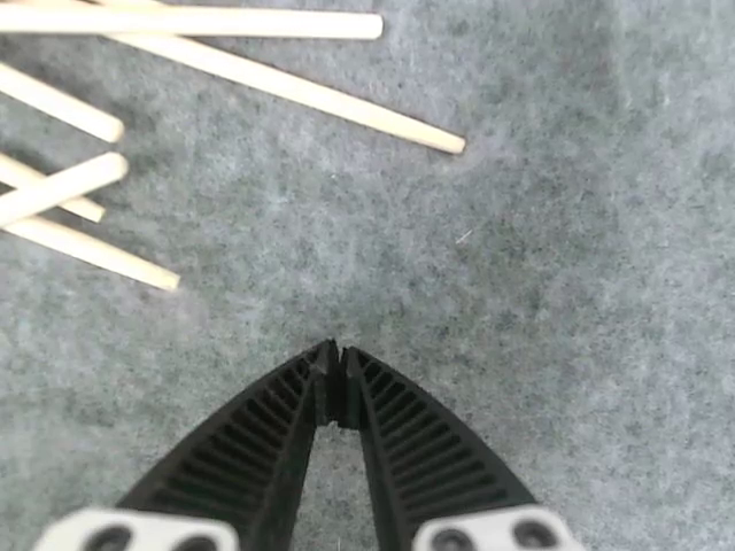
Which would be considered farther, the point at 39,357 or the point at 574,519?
the point at 574,519

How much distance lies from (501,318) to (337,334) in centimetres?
4.5

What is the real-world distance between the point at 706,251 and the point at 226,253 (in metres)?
0.135

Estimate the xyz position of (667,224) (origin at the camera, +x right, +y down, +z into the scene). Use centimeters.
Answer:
(8.6, -1.3, 14.8)

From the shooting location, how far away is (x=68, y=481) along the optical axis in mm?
125

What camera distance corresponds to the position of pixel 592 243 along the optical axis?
0.145 meters

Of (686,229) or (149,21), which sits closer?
(149,21)

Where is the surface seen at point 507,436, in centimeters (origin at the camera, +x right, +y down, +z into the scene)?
(4.0, 4.6, 14.5)

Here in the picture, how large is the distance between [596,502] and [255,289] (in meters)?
0.116

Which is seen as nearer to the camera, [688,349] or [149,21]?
[149,21]

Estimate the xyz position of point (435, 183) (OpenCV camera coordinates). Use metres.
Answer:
(0.019, -0.022, 0.135)

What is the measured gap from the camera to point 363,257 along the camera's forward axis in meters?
0.133

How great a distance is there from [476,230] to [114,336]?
94 millimetres

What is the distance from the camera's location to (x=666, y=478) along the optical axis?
0.513 ft

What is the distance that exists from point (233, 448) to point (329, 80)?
0.087 m

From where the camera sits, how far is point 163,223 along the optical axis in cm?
12.4

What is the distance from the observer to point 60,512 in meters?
0.125

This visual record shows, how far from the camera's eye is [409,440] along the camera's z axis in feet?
0.309

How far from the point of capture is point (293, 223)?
129 millimetres

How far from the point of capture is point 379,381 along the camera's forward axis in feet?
0.371

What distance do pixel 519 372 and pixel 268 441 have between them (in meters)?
0.078
